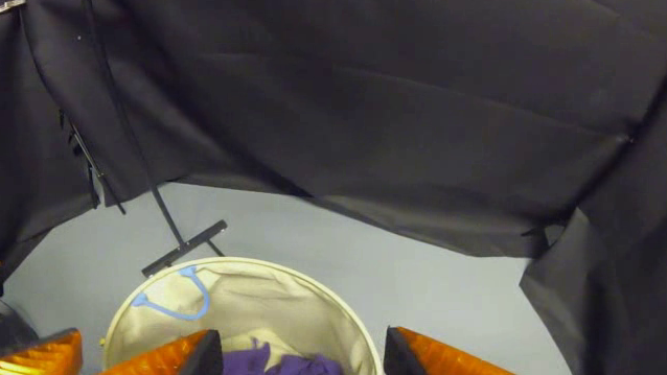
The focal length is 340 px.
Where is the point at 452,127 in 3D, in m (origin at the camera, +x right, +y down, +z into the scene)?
(0.284, -0.159, 0.751)

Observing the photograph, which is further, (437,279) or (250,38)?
(437,279)

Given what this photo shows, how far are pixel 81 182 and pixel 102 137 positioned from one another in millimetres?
300

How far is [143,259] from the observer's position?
99.9cm

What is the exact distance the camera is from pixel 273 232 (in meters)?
1.07

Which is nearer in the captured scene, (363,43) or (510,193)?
(363,43)

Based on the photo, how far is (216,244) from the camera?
1.02 meters

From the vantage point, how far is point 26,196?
35.08 inches

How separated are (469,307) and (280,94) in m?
0.90

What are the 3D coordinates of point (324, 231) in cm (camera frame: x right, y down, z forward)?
(-2.8, 16.3, 108.3)

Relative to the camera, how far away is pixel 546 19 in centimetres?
49.3

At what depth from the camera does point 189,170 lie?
1.09m

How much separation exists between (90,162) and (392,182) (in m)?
1.03

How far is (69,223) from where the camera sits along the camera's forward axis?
107.6cm

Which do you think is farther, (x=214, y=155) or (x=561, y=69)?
(x=214, y=155)

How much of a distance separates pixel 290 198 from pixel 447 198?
0.53 m

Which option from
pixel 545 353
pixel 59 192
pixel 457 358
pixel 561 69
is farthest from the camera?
pixel 59 192

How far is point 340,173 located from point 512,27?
61.9cm

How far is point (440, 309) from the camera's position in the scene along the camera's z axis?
0.93 m

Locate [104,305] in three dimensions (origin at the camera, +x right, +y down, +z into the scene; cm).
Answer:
(-76.0, 45.3, 86.7)

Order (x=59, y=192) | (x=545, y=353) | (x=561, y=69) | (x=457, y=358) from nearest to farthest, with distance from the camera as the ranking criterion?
1. (x=457, y=358)
2. (x=561, y=69)
3. (x=545, y=353)
4. (x=59, y=192)

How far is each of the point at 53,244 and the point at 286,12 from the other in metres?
1.31

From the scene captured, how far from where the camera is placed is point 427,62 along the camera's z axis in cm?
63.6
